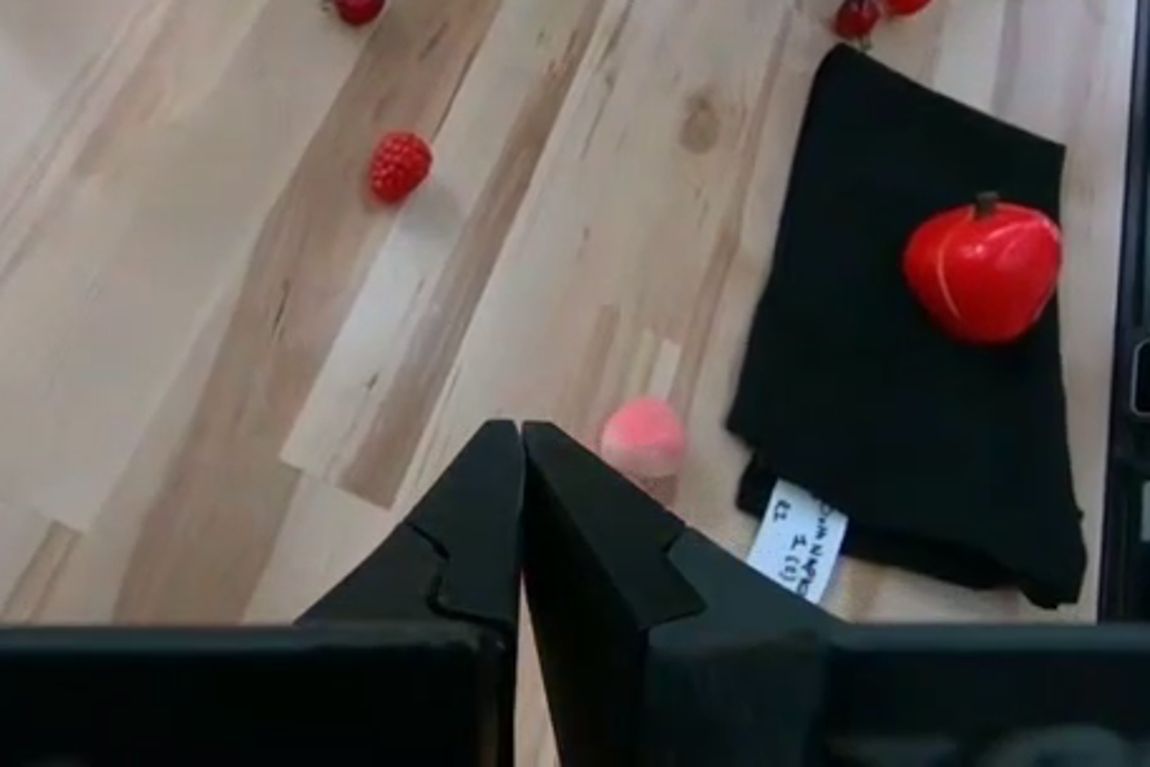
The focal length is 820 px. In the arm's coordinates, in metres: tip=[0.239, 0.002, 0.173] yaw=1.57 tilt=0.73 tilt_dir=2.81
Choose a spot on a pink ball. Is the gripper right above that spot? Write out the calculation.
Pink ball: at (640, 441)
Where the gripper would land: (338, 553)
Offset right in the picture: about 0.107 m
Offset up in the picture: about 0.040 m
Picture right, in the arm's axes = (cos(yaw), sin(yaw)) = (cos(1.57), sin(1.57)) = (0.001, 1.000)
Picture up, in the arm's axes = (-sin(yaw), cos(yaw)) = (-1.000, 0.001)
Move = offset right * picture right + offset up * picture up = 0.107 * (0.001, 1.000) + 0.040 * (-1.000, 0.001) = (-0.040, 0.107) m
New position = tip + move = (0.239, 0.002) + (-0.040, 0.107) = (0.199, 0.109) m
Distance to move = sqrt((-0.040)^2 + 0.107^2) = 0.114 m
Lined up (within 0.02 m)? 0.114 >= 0.02, so no
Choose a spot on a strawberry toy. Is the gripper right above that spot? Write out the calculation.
Strawberry toy: at (398, 167)
Where the gripper would land: (338, 553)
Offset right in the picture: about 0.014 m
Offset up in the picture: about 0.142 m
Picture right, in the arm's axes = (cos(yaw), sin(yaw)) = (cos(1.57), sin(1.57)) = (0.001, 1.000)
Picture up, in the arm's axes = (-sin(yaw), cos(yaw)) = (-1.000, 0.001)
Move = offset right * picture right + offset up * picture up = 0.014 * (0.001, 1.000) + 0.142 * (-1.000, 0.001) = (-0.142, 0.014) m
New position = tip + move = (0.239, 0.002) + (-0.142, 0.014) = (0.097, 0.016) m
Distance to move = sqrt((-0.142)^2 + 0.014^2) = 0.143 m
Lined up (within 0.02 m)? 0.143 >= 0.02, so no
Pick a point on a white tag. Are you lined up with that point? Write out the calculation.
White tag: at (796, 541)
Where the gripper would land: (338, 553)
Offset right in the picture: about 0.184 m
Offset up in the picture: about 0.006 m
Picture right, in the arm's axes = (cos(yaw), sin(yaw)) = (cos(1.57), sin(1.57)) = (0.001, 1.000)
Picture up, in the arm's axes = (-sin(yaw), cos(yaw)) = (-1.000, 0.001)
Move = offset right * picture right + offset up * picture up = 0.184 * (0.001, 1.000) + 0.006 * (-1.000, 0.001) = (-0.006, 0.184) m
New position = tip + move = (0.239, 0.002) + (-0.006, 0.184) = (0.233, 0.186) m
Distance to move = sqrt((-0.006)^2 + 0.184^2) = 0.184 m
Lined up (within 0.02 m)? 0.184 >= 0.02, so no
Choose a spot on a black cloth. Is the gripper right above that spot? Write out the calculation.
Black cloth: at (902, 418)
Where the gripper would land: (338, 553)
Offset right in the picture: about 0.241 m
Offset up in the picture: about 0.058 m
Picture right, in the arm's axes = (cos(yaw), sin(yaw)) = (cos(1.57), sin(1.57)) = (0.001, 1.000)
Picture up, in the arm's axes = (-sin(yaw), cos(yaw)) = (-1.000, 0.001)
Move = offset right * picture right + offset up * picture up = 0.241 * (0.001, 1.000) + 0.058 * (-1.000, 0.001) = (-0.058, 0.241) m
New position = tip + move = (0.239, 0.002) + (-0.058, 0.241) = (0.181, 0.243) m
Distance to move = sqrt((-0.058)^2 + 0.241^2) = 0.248 m
Lined up (within 0.02 m)? 0.248 >= 0.02, so no
